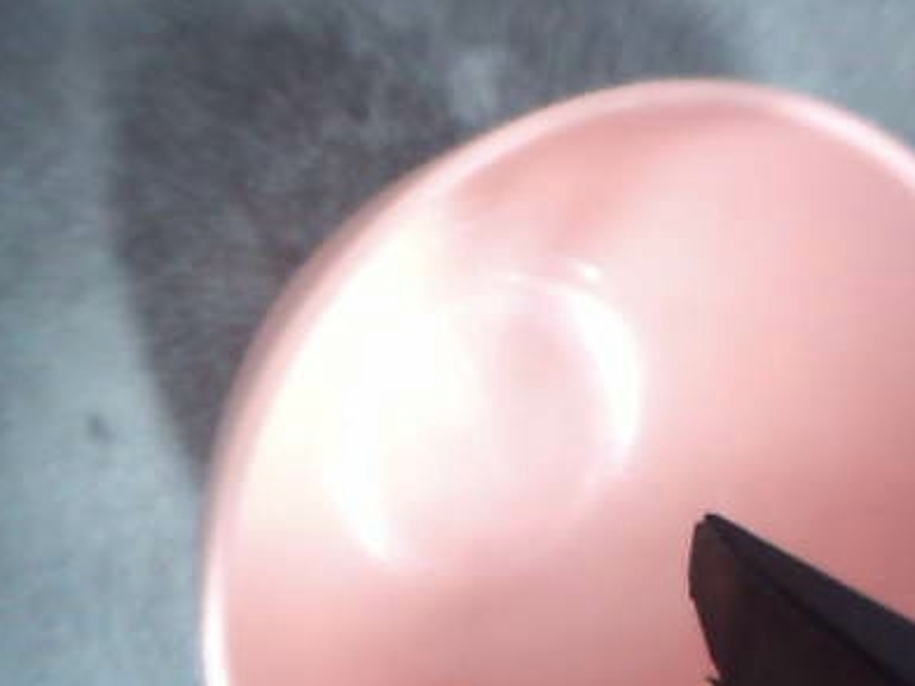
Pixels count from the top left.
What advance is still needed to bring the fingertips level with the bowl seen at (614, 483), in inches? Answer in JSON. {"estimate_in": 2.4}
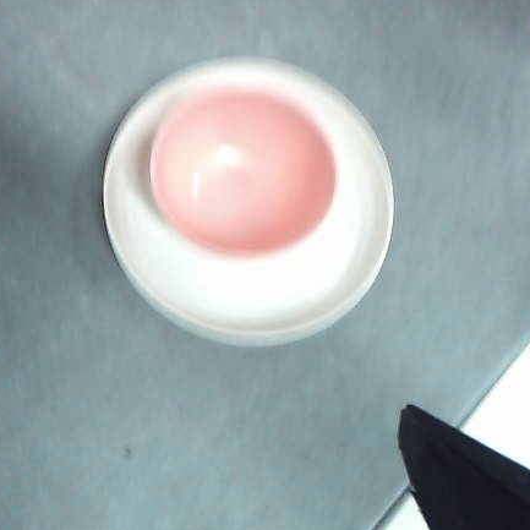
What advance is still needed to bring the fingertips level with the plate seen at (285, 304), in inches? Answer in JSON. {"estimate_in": 10.1}
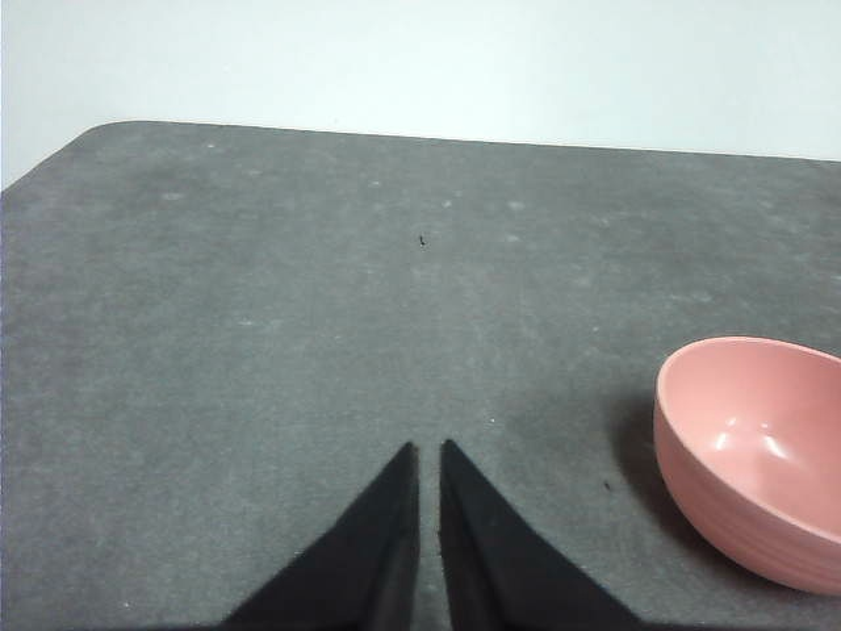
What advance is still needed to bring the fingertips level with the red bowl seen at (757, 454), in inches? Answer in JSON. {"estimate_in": 5.6}
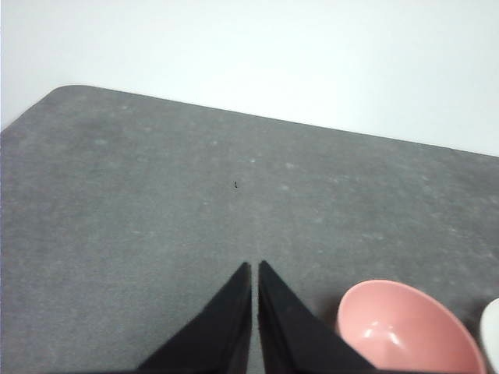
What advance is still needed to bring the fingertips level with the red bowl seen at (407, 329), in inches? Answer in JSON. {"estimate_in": 6.5}
